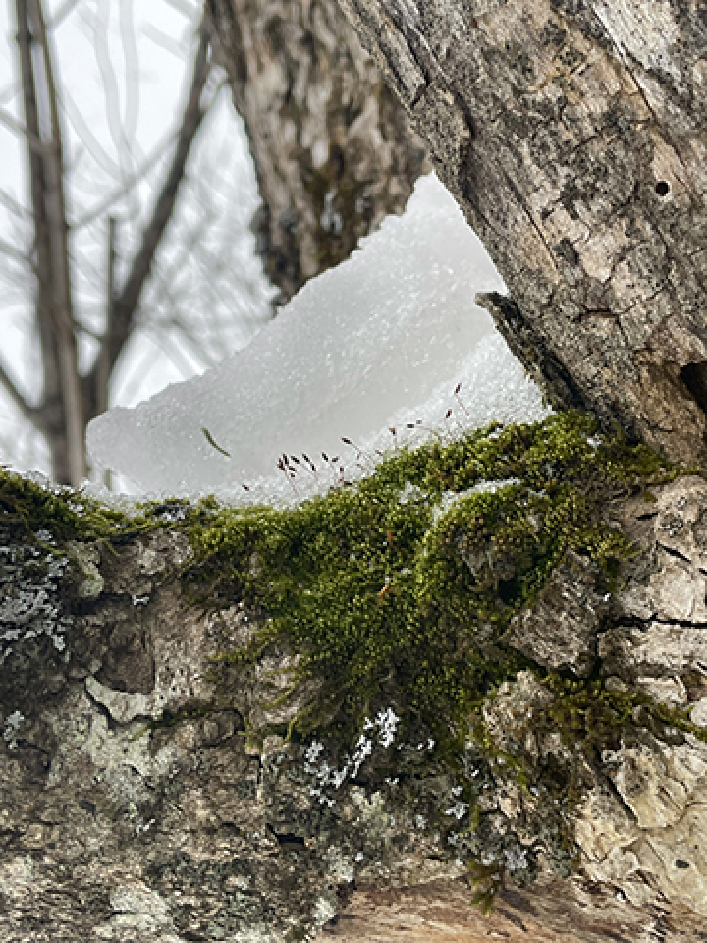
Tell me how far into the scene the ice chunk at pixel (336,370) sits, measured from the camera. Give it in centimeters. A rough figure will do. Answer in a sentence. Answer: The ice chunk at pixel (336,370) has a depth from the camera of 24 cm.
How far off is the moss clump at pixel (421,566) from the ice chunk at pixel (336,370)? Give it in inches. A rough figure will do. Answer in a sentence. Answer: The direct distance between the ice chunk at pixel (336,370) and the moss clump at pixel (421,566) works out to 3 in.
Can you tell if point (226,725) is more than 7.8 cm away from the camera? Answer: Yep
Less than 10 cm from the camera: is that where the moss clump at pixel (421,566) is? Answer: Nope
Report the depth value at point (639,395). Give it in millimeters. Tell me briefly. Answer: Point (639,395) sits 186 mm from the camera.
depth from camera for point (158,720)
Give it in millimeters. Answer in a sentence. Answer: From where the picture was taken, point (158,720) is about 191 mm away.
